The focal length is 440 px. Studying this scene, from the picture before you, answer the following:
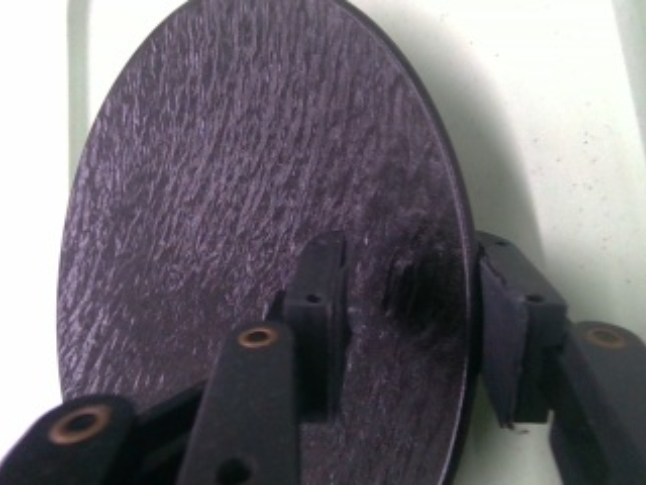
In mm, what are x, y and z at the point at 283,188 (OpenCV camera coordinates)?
(-11, -16, 130)

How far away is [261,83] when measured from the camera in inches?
5.33

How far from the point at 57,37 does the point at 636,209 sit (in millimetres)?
356

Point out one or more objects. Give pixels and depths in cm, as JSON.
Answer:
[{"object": "plate", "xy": [239, 203], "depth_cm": 14.8}]

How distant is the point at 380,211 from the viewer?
0.100 m

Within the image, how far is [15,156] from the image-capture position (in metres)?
0.352

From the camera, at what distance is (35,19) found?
0.338 m

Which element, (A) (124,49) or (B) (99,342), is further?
(A) (124,49)

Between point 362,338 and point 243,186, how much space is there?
70mm

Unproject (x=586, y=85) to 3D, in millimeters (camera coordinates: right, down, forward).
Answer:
(61, -36, 95)

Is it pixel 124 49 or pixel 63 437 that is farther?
pixel 124 49

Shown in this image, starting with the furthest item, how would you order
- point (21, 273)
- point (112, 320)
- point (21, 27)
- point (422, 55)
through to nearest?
point (21, 27), point (21, 273), point (112, 320), point (422, 55)

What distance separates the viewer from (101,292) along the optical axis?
0.201 m

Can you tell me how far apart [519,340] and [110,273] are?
7.10 inches

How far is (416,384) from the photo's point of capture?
9.0cm

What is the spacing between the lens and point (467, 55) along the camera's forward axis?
4.51 inches

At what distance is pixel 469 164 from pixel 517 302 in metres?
0.055

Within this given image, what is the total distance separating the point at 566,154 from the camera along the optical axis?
98 mm
